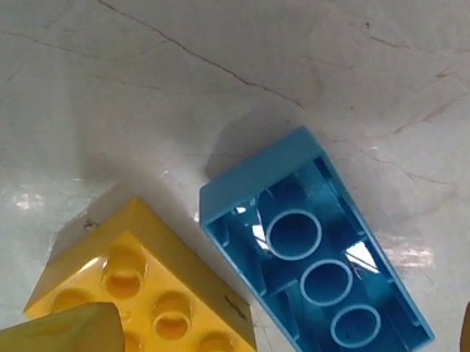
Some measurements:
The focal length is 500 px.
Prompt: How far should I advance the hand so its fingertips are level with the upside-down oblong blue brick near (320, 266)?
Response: About 27 millimetres.

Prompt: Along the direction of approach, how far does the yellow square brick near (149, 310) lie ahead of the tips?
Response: Still 19 millimetres.

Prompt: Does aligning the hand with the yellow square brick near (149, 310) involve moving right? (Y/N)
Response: N

